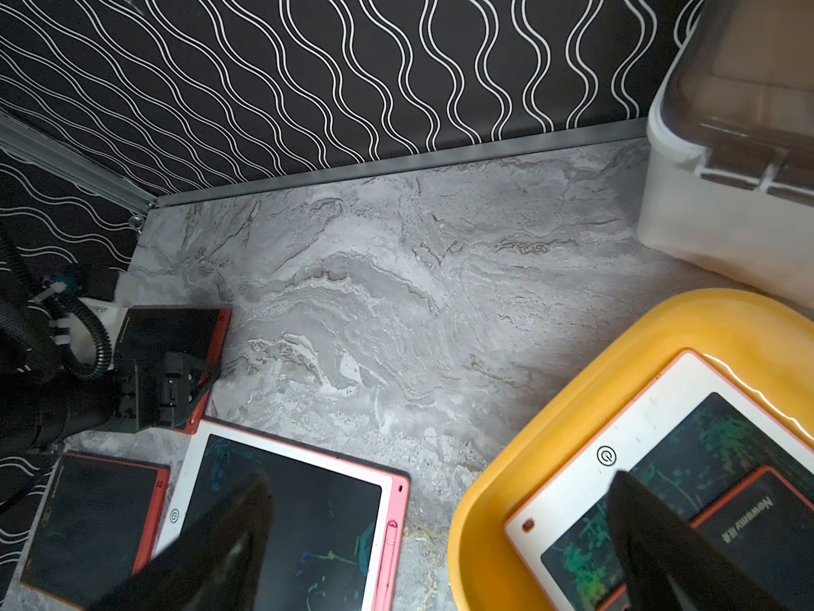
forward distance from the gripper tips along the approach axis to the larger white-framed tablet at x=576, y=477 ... 11.2 cm.
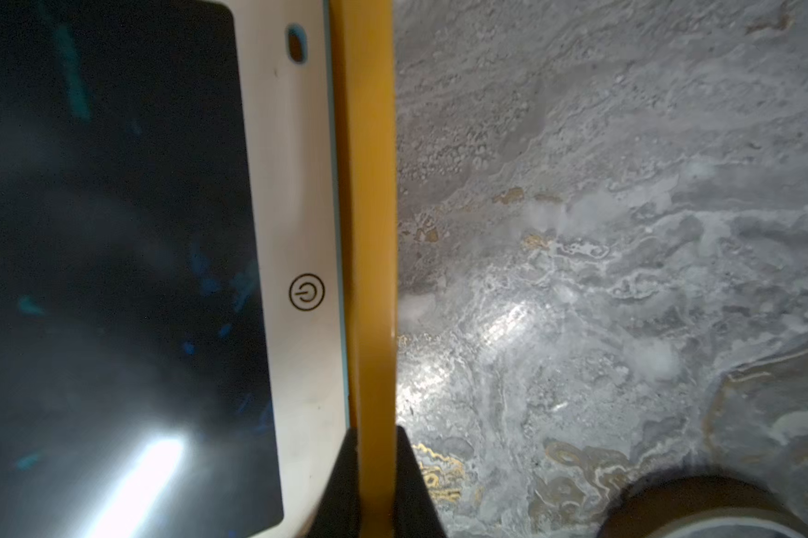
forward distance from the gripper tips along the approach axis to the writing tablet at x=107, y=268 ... 1.6 cm.
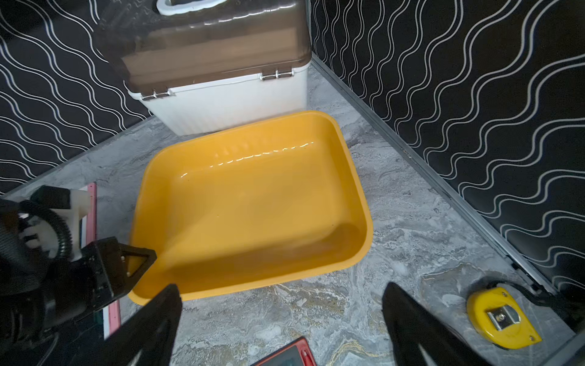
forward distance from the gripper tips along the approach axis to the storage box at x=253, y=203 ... 27.3 cm.
